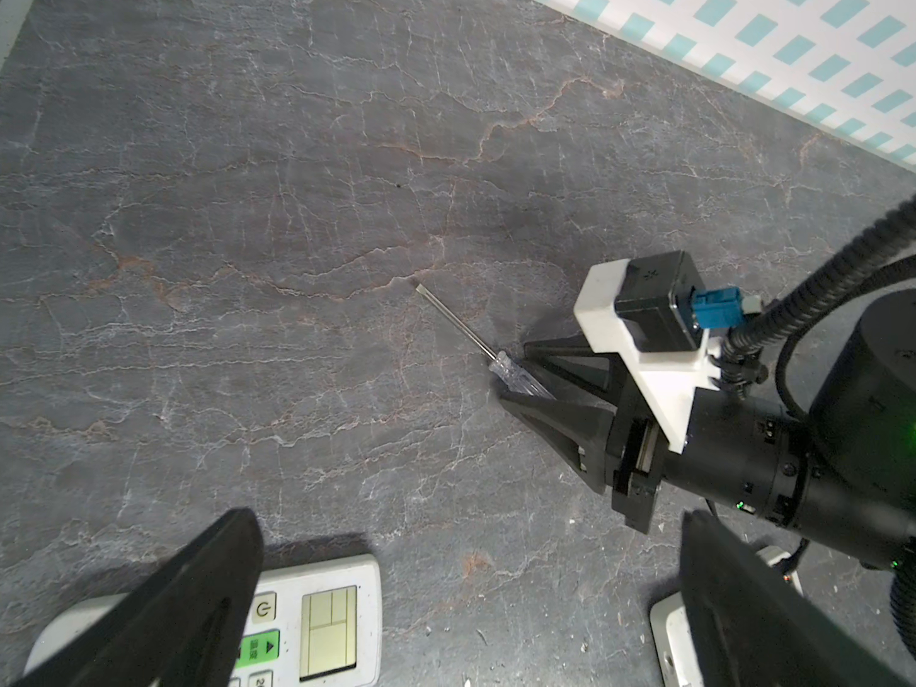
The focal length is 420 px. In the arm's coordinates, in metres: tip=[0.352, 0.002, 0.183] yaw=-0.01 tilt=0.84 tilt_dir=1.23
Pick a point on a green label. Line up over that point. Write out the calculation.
Green label: pixel (261, 646)
Where the gripper would land: (358, 480)
Offset right in the image ≈ -0.042 m
Offset up in the image ≈ -0.065 m
Image right, in the arm's axes = (cos(yaw), sin(yaw)) = (cos(-0.01), sin(-0.01)) = (1.000, -0.010)
Image up, in the arm's axes = (-sin(yaw), cos(yaw)) = (0.010, 1.000)
Move = offset right · image right + offset up · image up = -0.042 · (1.000, -0.010) + (-0.065) · (0.010, 1.000) = (-0.043, -0.065) m
New position = tip + move = (0.352, 0.002) + (-0.043, -0.065) = (0.309, -0.063) m
Length of the move = √((-0.043)² + (-0.065)²) = 0.078 m
Lined up to begin with (within 0.02 m)? 0.078 ≥ 0.02, so no
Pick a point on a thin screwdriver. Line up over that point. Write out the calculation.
Thin screwdriver: pixel (521, 383)
Where the gripper would land: (358, 480)
Offset right in the image ≈ 0.107 m
Offset up in the image ≈ 0.057 m
Image right, in the arm's axes = (cos(yaw), sin(yaw)) = (cos(-0.01), sin(-0.01)) = (1.000, -0.010)
Image up, in the arm's axes = (-sin(yaw), cos(yaw)) = (0.010, 1.000)
Move = offset right · image right + offset up · image up = 0.107 · (1.000, -0.010) + 0.057 · (0.010, 1.000) = (0.108, 0.056) m
New position = tip + move = (0.352, 0.002) + (0.108, 0.056) = (0.460, 0.058) m
Length of the move = √(0.108² + 0.056²) = 0.122 m
Lined up to begin with (within 0.02 m)? 0.122 ≥ 0.02, so no
